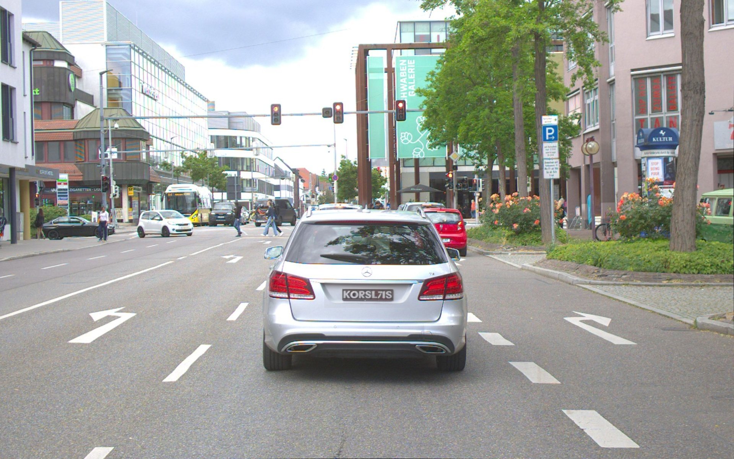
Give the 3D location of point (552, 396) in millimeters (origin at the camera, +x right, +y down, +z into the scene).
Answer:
(1506, 1363, 10470)

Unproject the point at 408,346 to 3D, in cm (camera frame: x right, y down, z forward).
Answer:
(36, 99, 1071)

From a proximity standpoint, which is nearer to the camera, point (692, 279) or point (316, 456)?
point (316, 456)

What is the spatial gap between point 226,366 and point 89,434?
375cm

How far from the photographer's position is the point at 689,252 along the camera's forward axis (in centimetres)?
2541

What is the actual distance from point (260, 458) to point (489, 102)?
5162cm

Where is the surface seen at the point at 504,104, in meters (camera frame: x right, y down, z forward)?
(5.65, -4.79, 52.76)

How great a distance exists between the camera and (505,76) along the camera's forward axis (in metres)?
52.8

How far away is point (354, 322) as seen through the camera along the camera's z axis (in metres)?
10.8

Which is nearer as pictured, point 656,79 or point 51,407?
point 51,407

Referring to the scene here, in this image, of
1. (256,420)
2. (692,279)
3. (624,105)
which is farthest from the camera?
(624,105)

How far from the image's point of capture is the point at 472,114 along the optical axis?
2116 inches

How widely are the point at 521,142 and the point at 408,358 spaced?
40920mm

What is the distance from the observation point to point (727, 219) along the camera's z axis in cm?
3191

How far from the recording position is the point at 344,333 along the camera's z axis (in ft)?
35.0

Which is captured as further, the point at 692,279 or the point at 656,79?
the point at 656,79

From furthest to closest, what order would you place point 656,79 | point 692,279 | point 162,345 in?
point 656,79 > point 692,279 > point 162,345

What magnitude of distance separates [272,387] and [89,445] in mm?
2782

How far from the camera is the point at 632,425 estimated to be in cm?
920

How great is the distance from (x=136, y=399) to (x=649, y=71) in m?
51.1

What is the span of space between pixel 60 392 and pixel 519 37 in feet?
114

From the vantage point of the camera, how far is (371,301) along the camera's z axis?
425 inches

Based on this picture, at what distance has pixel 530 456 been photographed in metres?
8.02
